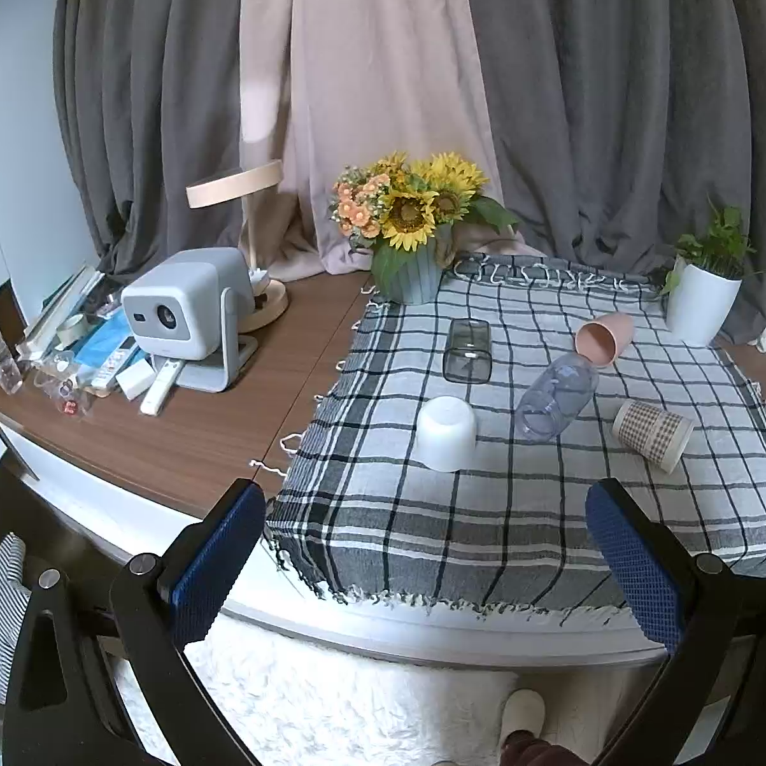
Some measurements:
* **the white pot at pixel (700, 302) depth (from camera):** 56.3cm
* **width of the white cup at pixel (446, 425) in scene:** 6.3cm
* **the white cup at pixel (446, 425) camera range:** 39.8cm
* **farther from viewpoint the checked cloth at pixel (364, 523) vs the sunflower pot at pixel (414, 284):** The sunflower pot
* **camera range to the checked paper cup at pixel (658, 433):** 38.9cm
